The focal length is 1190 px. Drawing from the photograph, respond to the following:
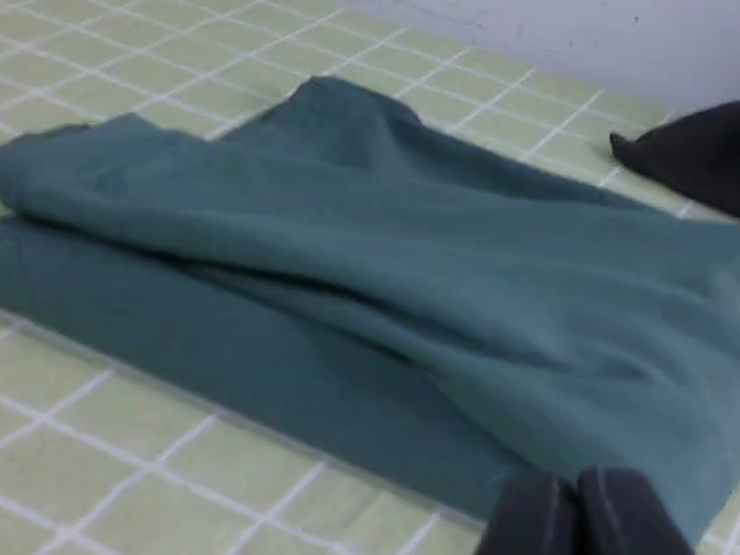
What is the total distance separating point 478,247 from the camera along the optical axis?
1.653ft

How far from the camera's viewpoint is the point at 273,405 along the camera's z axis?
0.450 m

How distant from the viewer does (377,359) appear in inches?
17.32

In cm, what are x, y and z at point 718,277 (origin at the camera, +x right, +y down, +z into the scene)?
(14.6, 0.0, 49.1)

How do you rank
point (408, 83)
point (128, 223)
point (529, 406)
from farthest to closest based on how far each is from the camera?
point (408, 83)
point (128, 223)
point (529, 406)

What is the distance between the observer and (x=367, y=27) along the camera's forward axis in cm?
79.2

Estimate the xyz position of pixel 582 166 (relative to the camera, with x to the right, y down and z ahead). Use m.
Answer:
(0.120, -0.063, 0.671)

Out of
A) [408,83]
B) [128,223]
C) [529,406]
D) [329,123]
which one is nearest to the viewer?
[529,406]

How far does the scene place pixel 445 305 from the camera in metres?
0.443

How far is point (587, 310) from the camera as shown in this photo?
465 mm

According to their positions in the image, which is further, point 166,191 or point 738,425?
point 166,191

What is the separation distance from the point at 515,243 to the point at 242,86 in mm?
236

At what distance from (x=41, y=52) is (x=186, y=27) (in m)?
0.088

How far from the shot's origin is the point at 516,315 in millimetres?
447

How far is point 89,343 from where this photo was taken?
48.4 cm

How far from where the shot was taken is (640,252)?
513 mm

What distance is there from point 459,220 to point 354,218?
4.7 cm

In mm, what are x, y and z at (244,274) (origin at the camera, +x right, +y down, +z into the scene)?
(-47, -1, 470)

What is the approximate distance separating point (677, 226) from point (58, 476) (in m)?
0.280

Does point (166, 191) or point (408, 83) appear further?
point (408, 83)

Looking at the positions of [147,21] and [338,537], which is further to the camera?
[147,21]

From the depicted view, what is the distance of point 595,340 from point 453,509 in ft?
0.275

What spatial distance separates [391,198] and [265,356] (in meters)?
0.122
